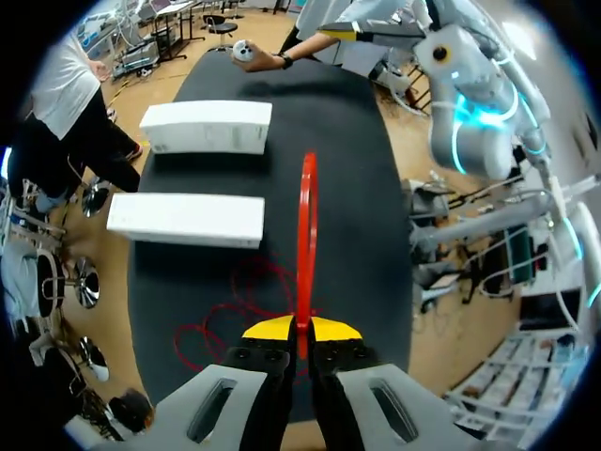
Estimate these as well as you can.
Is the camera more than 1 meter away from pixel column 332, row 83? no
